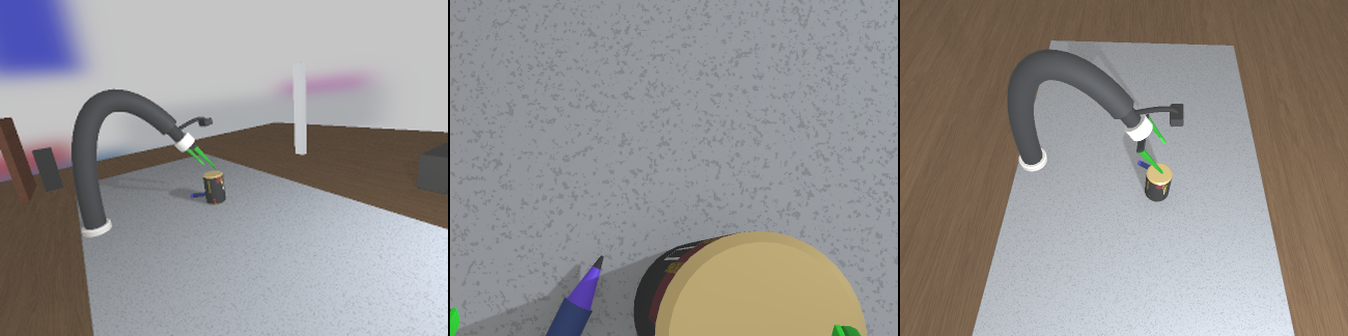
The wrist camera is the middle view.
camera to the surface at (671, 183) distance pls
=> 0.283 m
Find the depth of the surface at (576, 7).
=> 0.294 m
Is the surface at (606, 144) in excess of 0.6 m from the lens? True or false?
=> False
How far would I have to move to get from the surface at (624, 314) to the surface at (718, 301) in a straight line?
=> 0.114 m
